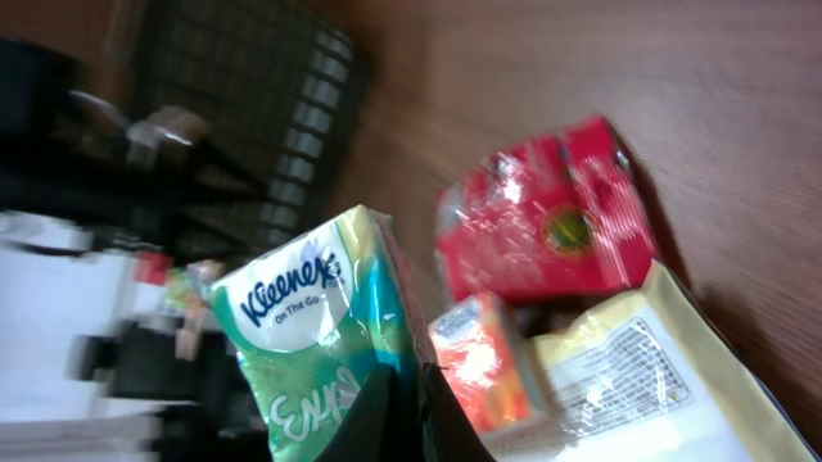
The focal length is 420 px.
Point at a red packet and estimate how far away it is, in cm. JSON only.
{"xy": [546, 238], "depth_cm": 22.6}
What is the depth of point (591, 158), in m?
0.23
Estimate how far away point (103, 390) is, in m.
2.40
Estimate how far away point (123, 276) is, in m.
2.32
